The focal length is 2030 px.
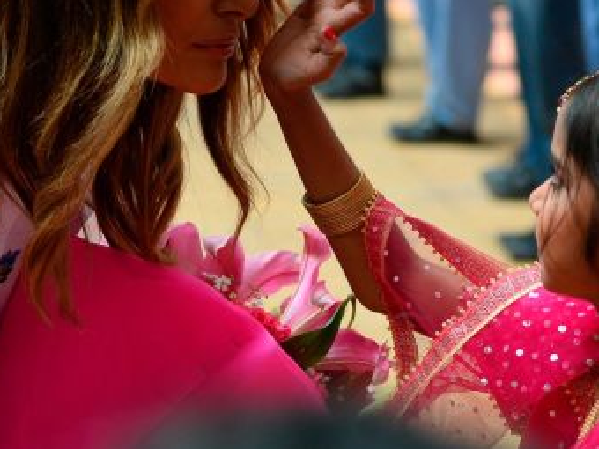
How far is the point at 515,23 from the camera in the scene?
18.0ft

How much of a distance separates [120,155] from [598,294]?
545mm

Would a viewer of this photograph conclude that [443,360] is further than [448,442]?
Yes

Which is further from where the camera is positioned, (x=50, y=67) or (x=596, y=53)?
(x=596, y=53)

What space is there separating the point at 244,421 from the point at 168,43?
141cm

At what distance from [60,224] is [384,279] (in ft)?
1.83

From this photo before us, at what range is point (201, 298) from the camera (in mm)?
2158

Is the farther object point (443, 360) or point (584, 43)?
point (584, 43)

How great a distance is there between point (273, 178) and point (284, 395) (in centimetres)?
349

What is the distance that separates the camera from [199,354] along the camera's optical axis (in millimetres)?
2120

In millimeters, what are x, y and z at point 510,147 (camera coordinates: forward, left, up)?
(6230, -645, 238)

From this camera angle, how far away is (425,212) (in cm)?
547

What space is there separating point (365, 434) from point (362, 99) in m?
6.14

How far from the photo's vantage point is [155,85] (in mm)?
2187

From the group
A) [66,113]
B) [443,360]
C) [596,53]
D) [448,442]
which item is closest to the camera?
[448,442]

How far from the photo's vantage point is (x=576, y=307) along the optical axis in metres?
2.25

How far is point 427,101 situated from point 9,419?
437cm

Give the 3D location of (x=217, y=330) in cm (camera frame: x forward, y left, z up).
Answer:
(214, 9, -11)

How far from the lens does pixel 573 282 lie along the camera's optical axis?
205 cm

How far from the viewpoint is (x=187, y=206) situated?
5108 millimetres

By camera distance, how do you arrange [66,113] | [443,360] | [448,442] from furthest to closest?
1. [443,360]
2. [66,113]
3. [448,442]

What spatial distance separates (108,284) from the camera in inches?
83.8

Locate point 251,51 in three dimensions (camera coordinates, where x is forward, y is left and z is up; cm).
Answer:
(225, 5, 19)
